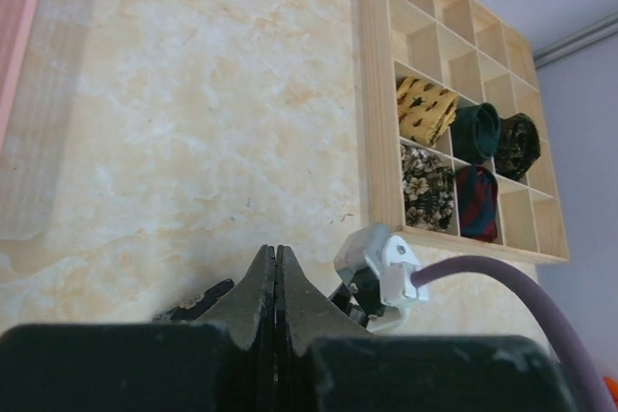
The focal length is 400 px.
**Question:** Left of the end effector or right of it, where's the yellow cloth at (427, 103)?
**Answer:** right

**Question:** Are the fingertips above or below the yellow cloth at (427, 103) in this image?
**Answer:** below

